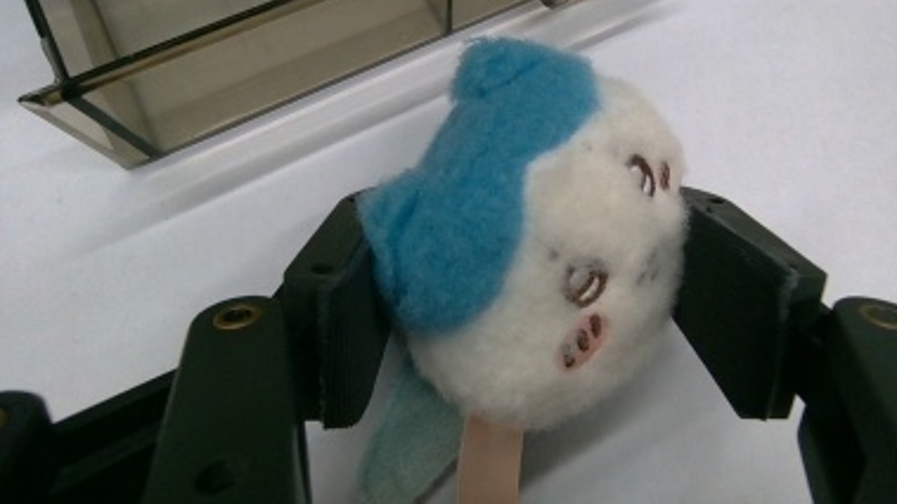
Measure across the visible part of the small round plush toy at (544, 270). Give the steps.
Real span ≈ 5.2 cm
Opposite edges: (375, 270), (682, 270)
Span in the image = 682 - 375 = 307 px
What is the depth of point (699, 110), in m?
0.13
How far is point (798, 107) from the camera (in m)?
0.13
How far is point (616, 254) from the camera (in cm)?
7.6
